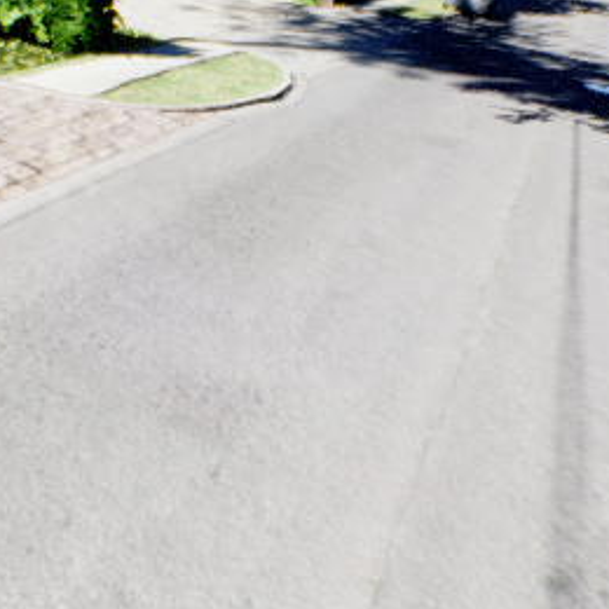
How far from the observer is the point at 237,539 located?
439cm

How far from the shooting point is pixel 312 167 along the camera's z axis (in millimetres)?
9896

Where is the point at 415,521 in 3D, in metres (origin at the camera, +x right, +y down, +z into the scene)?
(0.65, 1.23, 4.76)

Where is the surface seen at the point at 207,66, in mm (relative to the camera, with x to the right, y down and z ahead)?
(-1875, -4595, 13750)

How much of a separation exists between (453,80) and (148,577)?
14490 mm

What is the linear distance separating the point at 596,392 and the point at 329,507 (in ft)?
8.94

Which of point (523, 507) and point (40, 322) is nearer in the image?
point (523, 507)

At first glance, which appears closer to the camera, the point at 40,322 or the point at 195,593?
the point at 195,593

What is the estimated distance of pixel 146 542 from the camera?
14.0ft

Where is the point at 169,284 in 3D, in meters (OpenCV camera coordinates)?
(-1.20, -0.21, 6.63)

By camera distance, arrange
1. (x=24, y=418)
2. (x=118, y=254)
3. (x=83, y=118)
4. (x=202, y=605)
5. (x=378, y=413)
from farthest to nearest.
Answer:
(x=83, y=118) > (x=118, y=254) > (x=378, y=413) > (x=24, y=418) > (x=202, y=605)

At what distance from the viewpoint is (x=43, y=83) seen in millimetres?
11192

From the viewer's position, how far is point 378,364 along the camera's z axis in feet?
20.1

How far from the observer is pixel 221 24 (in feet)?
61.0

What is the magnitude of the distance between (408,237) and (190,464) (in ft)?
14.3

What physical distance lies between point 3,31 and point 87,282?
33.5 feet

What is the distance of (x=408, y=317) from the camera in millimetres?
6838

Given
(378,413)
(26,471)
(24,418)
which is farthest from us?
(378,413)

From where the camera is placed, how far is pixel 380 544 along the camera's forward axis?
179 inches

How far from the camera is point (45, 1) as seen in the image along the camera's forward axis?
1270 centimetres

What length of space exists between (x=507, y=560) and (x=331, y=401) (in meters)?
1.56

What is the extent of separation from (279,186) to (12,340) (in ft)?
14.3

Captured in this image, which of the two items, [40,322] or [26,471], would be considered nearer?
[26,471]
